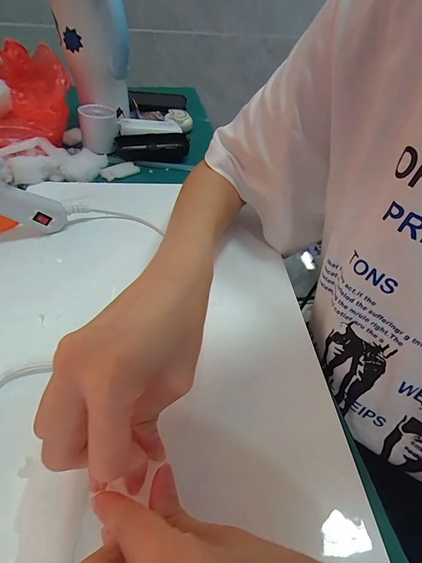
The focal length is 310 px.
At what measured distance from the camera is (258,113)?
0.826 ft

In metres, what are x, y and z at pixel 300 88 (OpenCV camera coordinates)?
(0.062, -0.133, 0.212)

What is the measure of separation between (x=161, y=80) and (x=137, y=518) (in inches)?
47.41

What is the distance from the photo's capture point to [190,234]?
198 mm

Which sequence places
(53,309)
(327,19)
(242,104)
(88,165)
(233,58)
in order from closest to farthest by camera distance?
(327,19), (53,309), (88,165), (233,58), (242,104)

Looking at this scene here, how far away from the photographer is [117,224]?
1.163 ft

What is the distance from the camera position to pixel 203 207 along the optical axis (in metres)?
0.240

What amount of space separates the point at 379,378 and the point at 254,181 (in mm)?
196

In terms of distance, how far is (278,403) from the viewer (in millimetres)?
228

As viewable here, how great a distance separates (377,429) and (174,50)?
116.3 centimetres

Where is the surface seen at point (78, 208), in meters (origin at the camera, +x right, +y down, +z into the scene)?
(-0.144, -0.079, 0.332)

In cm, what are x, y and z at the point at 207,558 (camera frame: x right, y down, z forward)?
(-0.1, 9.0, 9.9)

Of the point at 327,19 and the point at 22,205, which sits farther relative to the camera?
the point at 22,205

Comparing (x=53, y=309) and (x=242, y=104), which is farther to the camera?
(x=242, y=104)

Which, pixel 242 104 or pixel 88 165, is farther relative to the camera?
pixel 242 104

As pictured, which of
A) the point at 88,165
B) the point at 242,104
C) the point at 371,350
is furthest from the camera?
the point at 242,104

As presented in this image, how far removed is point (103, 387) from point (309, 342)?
0.191 metres

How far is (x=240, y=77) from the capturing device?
1.083 meters

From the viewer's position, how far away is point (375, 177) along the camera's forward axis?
20.2 cm

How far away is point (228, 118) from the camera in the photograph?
1.170 meters

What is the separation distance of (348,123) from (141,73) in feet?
3.019

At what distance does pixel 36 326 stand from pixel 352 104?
28.6 cm

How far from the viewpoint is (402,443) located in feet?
0.801
